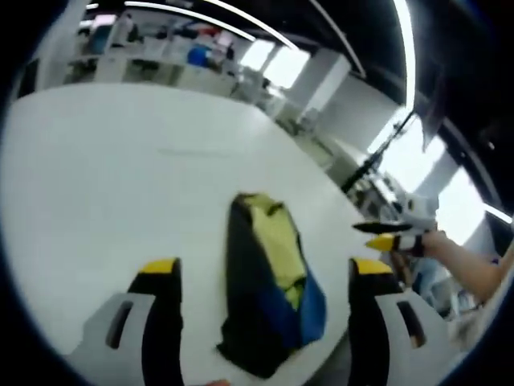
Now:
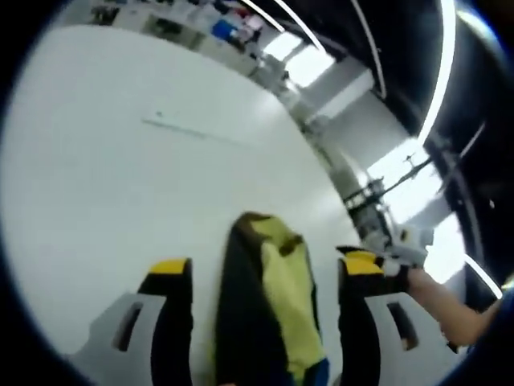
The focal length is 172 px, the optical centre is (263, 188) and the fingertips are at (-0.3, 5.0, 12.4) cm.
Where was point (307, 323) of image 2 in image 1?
[293, 255]
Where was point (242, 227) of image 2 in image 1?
[238, 201]
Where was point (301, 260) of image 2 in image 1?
[284, 218]
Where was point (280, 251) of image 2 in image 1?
[267, 214]
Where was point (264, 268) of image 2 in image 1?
[254, 221]
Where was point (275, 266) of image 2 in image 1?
[262, 220]
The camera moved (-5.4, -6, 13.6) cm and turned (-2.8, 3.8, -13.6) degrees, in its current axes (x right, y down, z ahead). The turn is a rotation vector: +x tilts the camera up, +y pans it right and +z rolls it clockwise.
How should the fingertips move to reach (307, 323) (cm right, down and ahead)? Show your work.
Match in image 1: (293, 255)
Lens distortion: too large to triangulate
Depth by eye ≈ 15.0 cm
Right of the camera ≈ 5.1 cm
Down from the camera ≈ 15.9 cm
Offset = (right, down, depth) - fingertips = (5.1, 15.9, 15.0) - (-0.3, 5.0, 12.4) = (5.4, 10.9, 2.6) cm
Would the fingertips close on that exact spot? no
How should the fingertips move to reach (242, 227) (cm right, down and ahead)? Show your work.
Match in image 1: (238, 201)
Lens distortion: small
Without the rotation = (238, 201) rotated by (2.8, -3.8, 13.6) degrees = (225, 185)
Shift in y = 185 - 227 = -42 px
Pixels from centre = 185 - 188 = -3 px
Depth = (focal length * move down - pixels from centre * move ahead) / shift = (172 * (-6) - (-3) * 13.6) / (-42) = (-1032 - (-40.8)) / (-42) = -991.2 / (-42) = 23.6 cm
Right of the camera ≈ -3.1 cm
Down from the camera ≈ 5.4 cm
Offset = (right, down, depth) - fingertips = (-3.1, 5.4, 23.6) - (-0.3, 5.0, 12.4) = (-2.8, 0.4, 11.2) cm
Would the fingertips close on that exact spot? no
